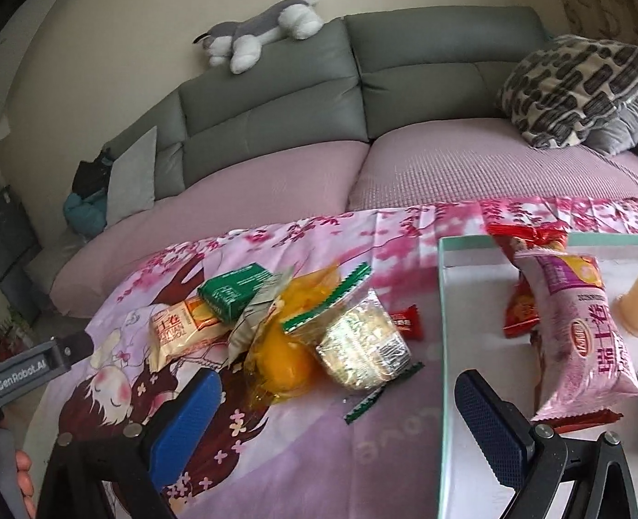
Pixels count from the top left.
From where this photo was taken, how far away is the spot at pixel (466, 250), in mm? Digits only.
214
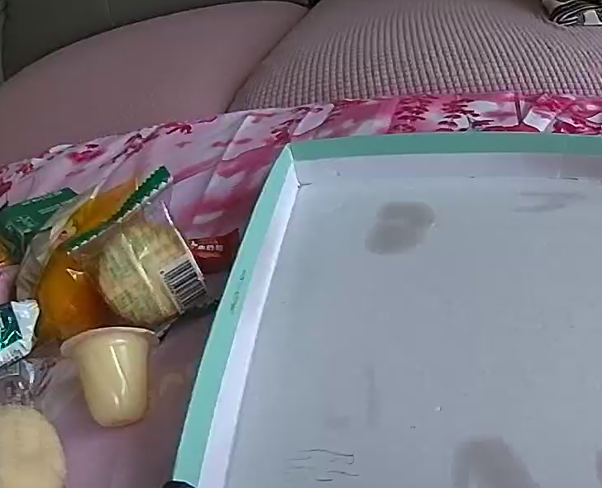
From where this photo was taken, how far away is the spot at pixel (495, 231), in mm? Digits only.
255
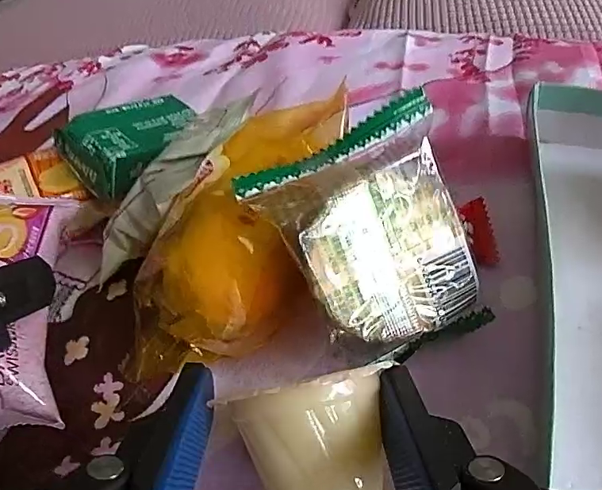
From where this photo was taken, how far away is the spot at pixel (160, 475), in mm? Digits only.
75
